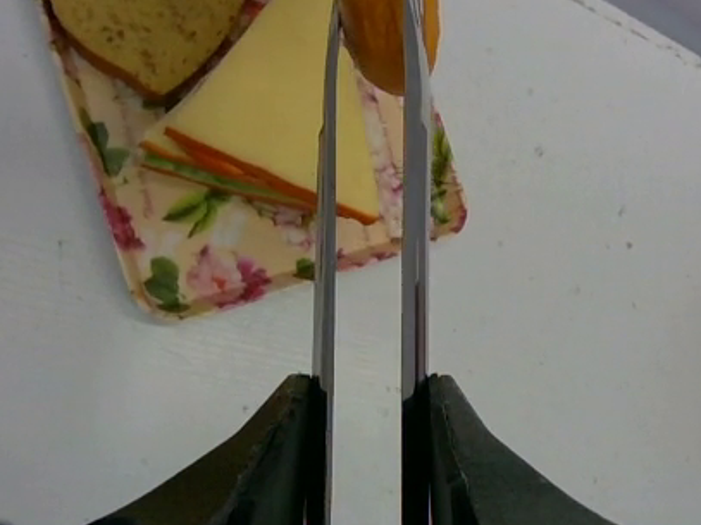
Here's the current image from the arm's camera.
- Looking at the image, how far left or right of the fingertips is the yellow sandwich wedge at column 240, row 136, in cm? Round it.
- 8 cm to the left.
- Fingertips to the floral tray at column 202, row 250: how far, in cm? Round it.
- 24 cm.
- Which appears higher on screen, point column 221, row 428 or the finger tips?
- The finger tips.
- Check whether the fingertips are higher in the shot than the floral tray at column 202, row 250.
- No.
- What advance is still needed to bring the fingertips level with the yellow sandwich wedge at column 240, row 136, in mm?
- 181 mm.
